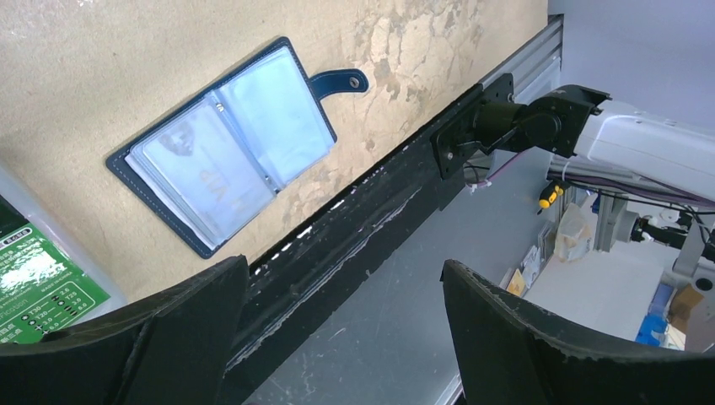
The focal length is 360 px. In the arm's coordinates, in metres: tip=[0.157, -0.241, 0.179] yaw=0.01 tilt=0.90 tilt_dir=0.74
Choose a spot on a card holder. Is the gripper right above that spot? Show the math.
Card holder: pixel (206, 168)
Spot straight below the gripper: (196, 189)
Offset right in the picture ≈ 0.008 m
Offset up in the picture ≈ 0.015 m
Picture right, in the arm's axes = (cos(yaw), sin(yaw)) = (cos(0.01), sin(0.01)) = (1.000, 0.010)
Picture up, in the arm's axes = (-sin(yaw), cos(yaw)) = (-0.010, 1.000)
Move = offset right · picture right + offset up · picture up = 0.008 · (1.000, 0.010) + 0.015 · (-0.010, 1.000) = (0.008, 0.015) m
Target = tip + move = (0.157, -0.241) + (0.008, 0.015) = (0.165, -0.226) m
Length of the move = √(0.008² + 0.015²) = 0.017 m
Lined up (within 0.02 m)? 0.017 < 0.02, so yes
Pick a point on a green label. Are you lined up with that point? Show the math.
Green label: pixel (51, 294)
Spot straight below the gripper: (196, 189)
Offset right in the picture ≈ -0.091 m
Offset up in the picture ≈ -0.035 m
Picture right, in the arm's axes = (cos(yaw), sin(yaw)) = (cos(0.01), sin(0.01)) = (1.000, 0.010)
Picture up, in the arm's axes = (-sin(yaw), cos(yaw)) = (-0.010, 1.000)
Move = offset right · picture right + offset up · picture up = -0.091 · (1.000, 0.010) + (-0.035) · (-0.010, 1.000) = (-0.091, -0.036) m
Target = tip + move = (0.157, -0.241) + (-0.091, -0.036) = (0.066, -0.277) m
Length of the move = √((-0.091)² + (-0.036)²) = 0.098 m
Lined up (within 0.02 m)? 0.098 ≥ 0.02, so no
